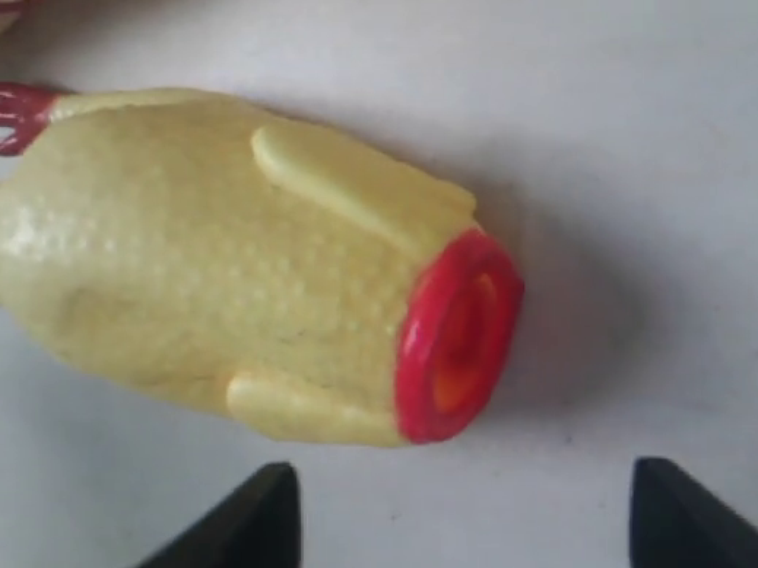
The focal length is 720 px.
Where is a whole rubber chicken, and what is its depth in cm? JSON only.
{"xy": [215, 254], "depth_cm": 14.8}
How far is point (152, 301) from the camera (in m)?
0.16
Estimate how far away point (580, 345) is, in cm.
18.0
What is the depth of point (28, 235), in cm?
15.6
